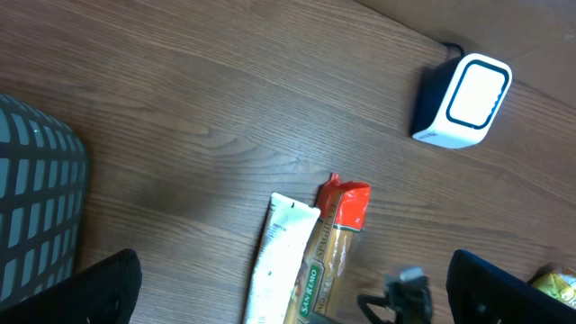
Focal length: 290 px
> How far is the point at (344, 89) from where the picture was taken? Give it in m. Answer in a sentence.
The point at (344, 89) has a depth from the camera of 0.431 meters.
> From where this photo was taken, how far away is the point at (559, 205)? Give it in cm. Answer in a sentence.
The camera sees the point at (559, 205) at a depth of 52.8 centimeters.
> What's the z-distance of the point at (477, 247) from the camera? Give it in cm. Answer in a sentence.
The point at (477, 247) lies at roughly 48.7 centimeters from the camera.
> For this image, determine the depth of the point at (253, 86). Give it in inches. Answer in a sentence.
The estimated depth of the point at (253, 86) from the camera is 15.8 inches.
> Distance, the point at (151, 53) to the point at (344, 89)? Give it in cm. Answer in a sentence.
The point at (151, 53) and the point at (344, 89) are 26.6 centimeters apart.
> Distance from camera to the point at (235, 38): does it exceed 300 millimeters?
Yes
